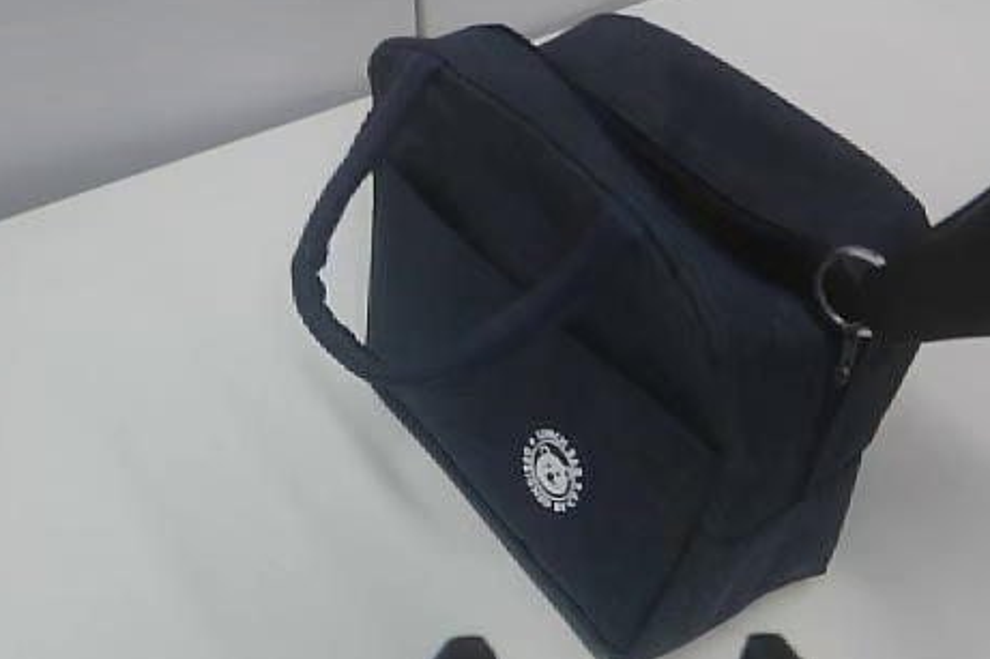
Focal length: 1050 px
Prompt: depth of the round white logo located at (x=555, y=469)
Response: 0.409 meters.

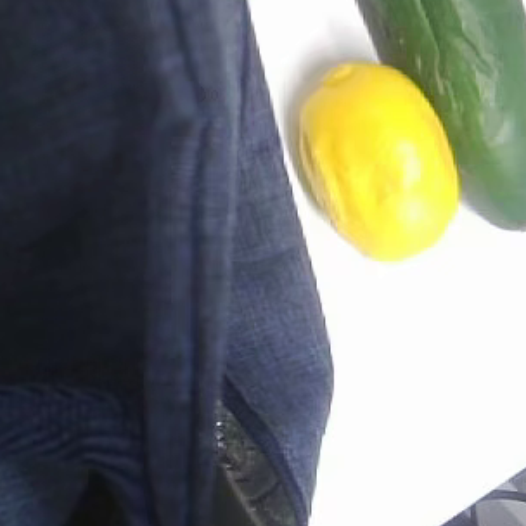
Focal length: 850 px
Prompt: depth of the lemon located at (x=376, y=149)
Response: 0.290 meters.

